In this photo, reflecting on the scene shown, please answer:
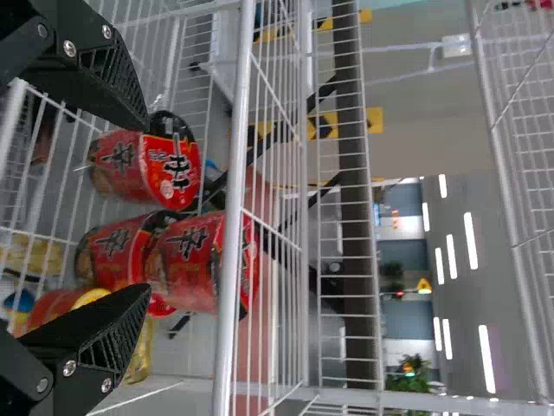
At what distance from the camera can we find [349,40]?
579 millimetres

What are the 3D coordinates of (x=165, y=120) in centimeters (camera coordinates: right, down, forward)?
(-16.6, -12.3, 49.1)

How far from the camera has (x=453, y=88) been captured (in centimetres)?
155.6

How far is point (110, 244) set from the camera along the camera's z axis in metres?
0.424

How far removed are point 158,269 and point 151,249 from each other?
3.1 centimetres

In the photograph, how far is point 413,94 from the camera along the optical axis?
160.8 centimetres

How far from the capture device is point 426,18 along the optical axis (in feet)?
5.513

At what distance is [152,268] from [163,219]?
72 mm

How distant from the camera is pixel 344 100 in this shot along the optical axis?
0.558 metres

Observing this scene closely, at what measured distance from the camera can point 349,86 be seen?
1.849 ft

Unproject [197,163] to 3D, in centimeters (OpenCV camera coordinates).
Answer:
(-13.2, -6.8, 54.2)

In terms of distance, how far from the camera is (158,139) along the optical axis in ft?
1.547

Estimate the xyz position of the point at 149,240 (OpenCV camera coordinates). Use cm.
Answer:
(-16.3, 4.3, 42.3)

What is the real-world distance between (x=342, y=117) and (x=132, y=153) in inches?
12.64

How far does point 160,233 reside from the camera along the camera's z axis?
435mm
